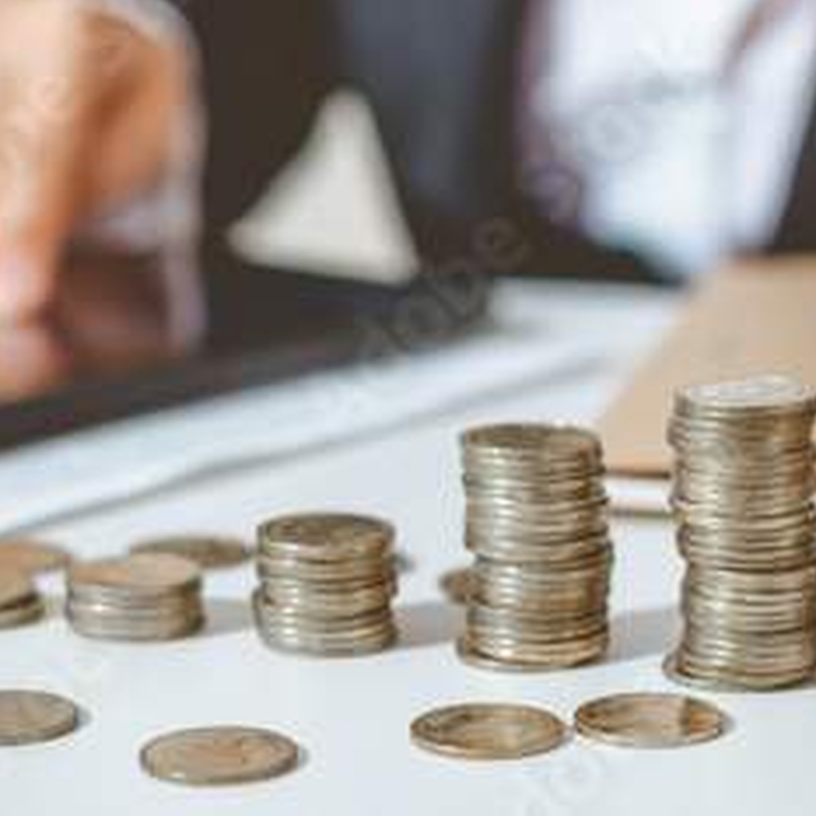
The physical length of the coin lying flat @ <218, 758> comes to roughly 2 cm.
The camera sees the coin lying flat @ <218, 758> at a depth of 38 cm.
